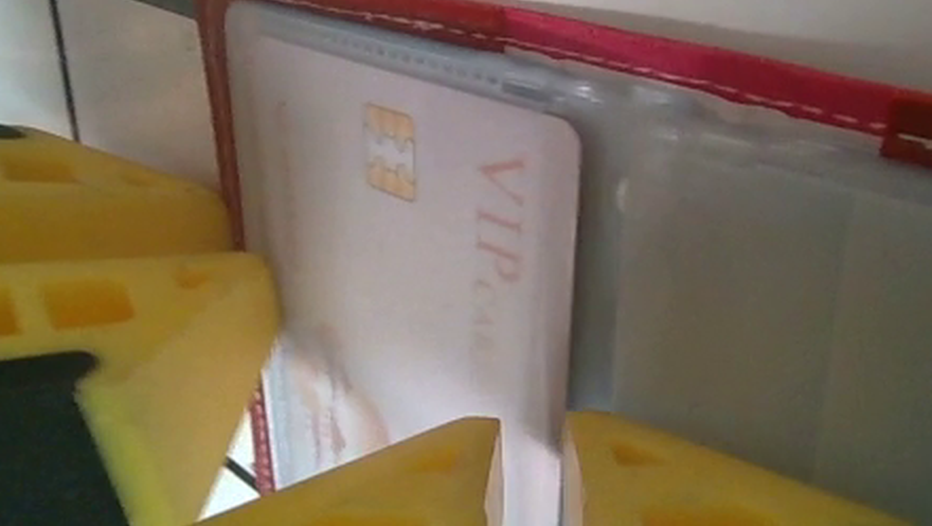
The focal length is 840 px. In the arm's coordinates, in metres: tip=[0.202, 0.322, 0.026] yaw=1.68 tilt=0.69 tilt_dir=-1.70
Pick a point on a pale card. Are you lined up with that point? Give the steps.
Pale card: at (454, 270)
Spot straight below the gripper: (574, 422)
Gap right in the image ≈ -0.019 m
Gap up in the image ≈ 0.014 m
Image right, in the arm's axes = (cos(yaw), sin(yaw)) = (cos(1.68), sin(1.68)) = (-0.109, 0.994)
Image up, in the arm's axes = (-sin(yaw), cos(yaw)) = (-0.994, -0.109)
Move = gap right × image right + gap up × image up = -0.019 × (-0.109, 0.994) + 0.014 × (-0.994, -0.109) = (-0.012, -0.020) m
Target = tip + move = (0.202, 0.322) + (-0.012, -0.020) = (0.190, 0.302) m
Distance to move = √((-0.012)² + (-0.020)²) = 0.023 m
Lined up (within 0.02 m)? 0.023 ≥ 0.02, so no
